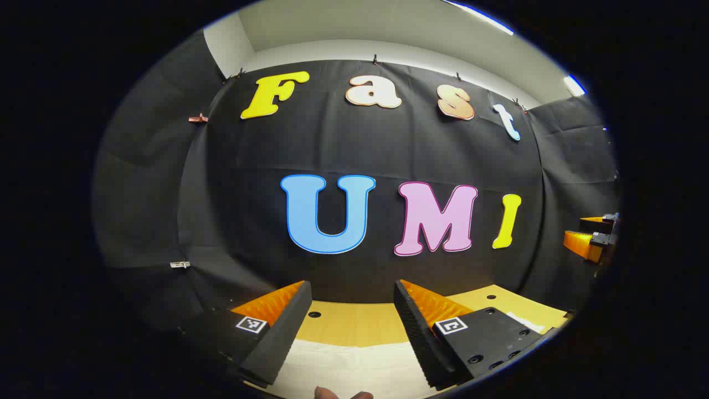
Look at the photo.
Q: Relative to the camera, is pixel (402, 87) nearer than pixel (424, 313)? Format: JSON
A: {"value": false}
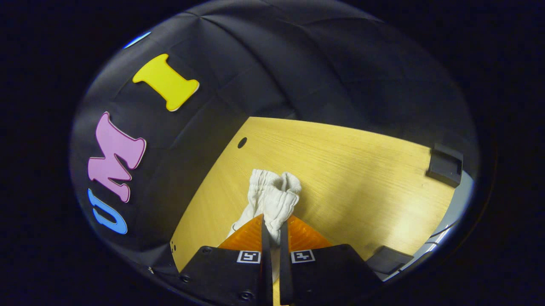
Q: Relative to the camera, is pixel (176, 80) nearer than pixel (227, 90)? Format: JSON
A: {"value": true}
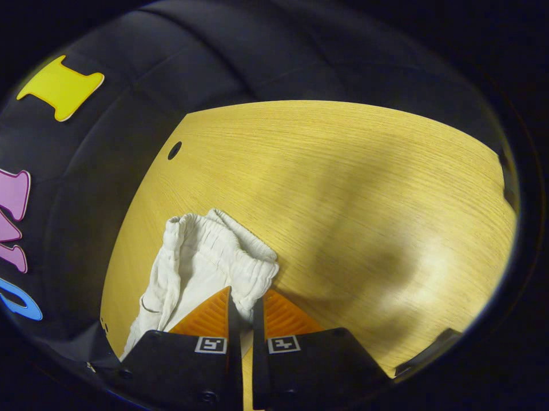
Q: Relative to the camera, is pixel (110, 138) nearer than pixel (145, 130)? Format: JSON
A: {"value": true}
